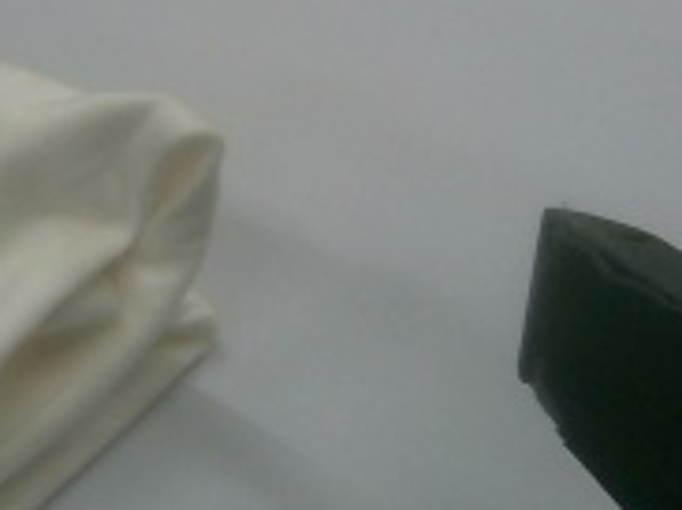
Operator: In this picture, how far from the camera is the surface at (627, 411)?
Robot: 8.9 centimeters
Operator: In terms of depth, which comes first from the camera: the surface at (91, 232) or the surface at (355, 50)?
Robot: the surface at (91, 232)
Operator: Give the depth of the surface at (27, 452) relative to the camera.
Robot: 15.9 centimeters
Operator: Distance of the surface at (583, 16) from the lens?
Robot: 30.3 centimeters
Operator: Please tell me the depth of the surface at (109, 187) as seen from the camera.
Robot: 15.5 centimeters
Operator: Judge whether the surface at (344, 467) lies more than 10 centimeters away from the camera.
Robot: yes
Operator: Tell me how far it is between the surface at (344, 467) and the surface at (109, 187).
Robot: 8.0 centimeters
